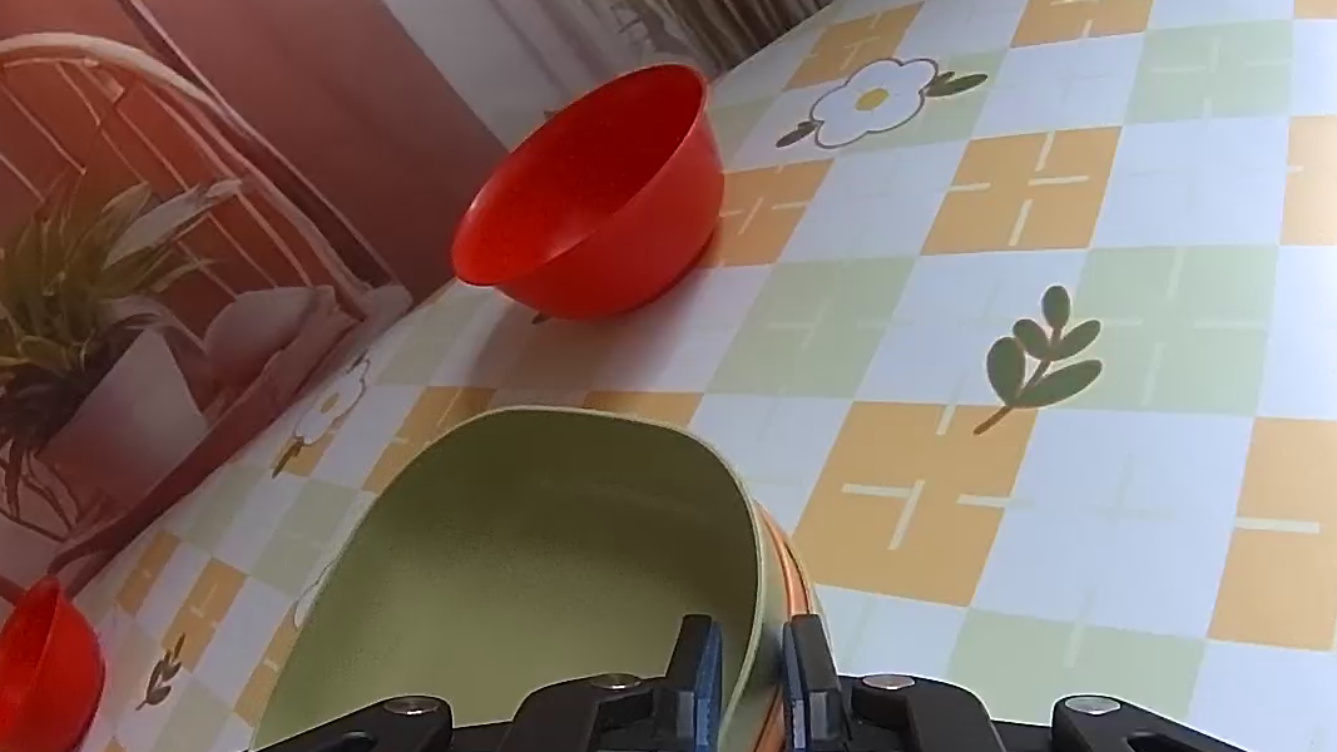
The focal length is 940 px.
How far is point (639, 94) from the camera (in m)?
0.366
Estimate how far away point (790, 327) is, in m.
0.298
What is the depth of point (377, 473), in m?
0.381
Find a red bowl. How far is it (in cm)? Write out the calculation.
Position in the image: (589, 253)
Edge pixels: (505, 292), (707, 118)
Apparent size = sqrt((707 - 505)**2 + (292 - 118)**2) = 267 px
True size ~ 9.2 cm
Distance from the camera = focal length * true size / apparent size = 940 * 9.2 / 267 = 32.4 cm
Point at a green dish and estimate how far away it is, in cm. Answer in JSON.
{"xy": [546, 548], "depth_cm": 21.2}
